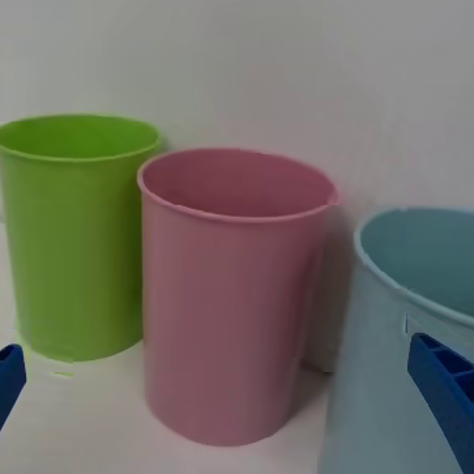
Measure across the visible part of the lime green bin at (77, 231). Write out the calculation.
Real size ≈ 26.8 cm
Edges: (74, 115), (108, 357)
Size in the image = √((108 − 74)² + (357 − 115)²) = 244 px
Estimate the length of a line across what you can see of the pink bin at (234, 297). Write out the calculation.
Real size ≈ 26.5 cm
Edges: (242, 151), (250, 443)
Size in the image = √((250 − 242)² + (443 − 151)²) = 292 px
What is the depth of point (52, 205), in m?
0.46
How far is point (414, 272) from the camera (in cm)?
39.9
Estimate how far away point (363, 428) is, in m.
0.33
